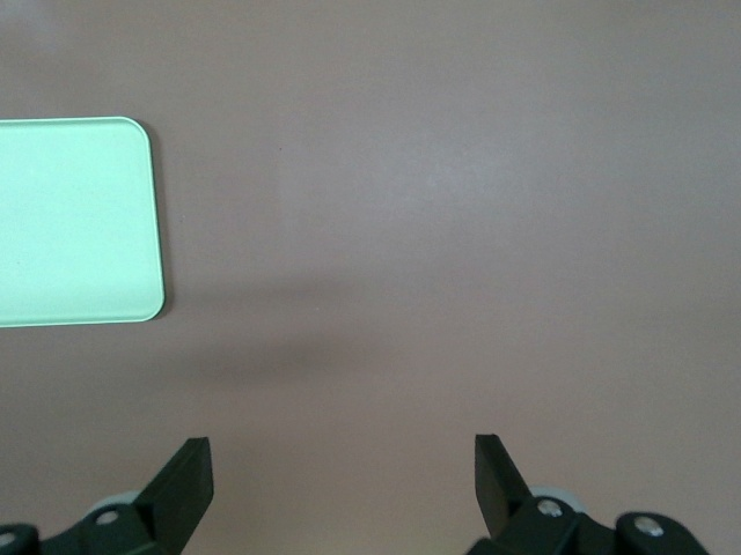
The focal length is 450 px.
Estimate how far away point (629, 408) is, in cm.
63.4
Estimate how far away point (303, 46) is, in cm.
56.3
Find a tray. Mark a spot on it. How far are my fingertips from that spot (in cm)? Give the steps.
Where the fingertips would meet: pixel (343, 442), depth ≈ 16.4 cm
Tray: pixel (81, 263), depth ≈ 58.9 cm
Ahead = object depth - fingertip depth = 58.9 - 16.4 = 42.5 cm
Right of the fingertips ≈ -37.6 cm
Down from the fingertips ≈ -8.1 cm
Distance = √(ahead² + right² + down²) = √(42.5² + (-37.6)² + (-8.1)²) = 57.3 cm
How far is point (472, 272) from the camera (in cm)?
60.5
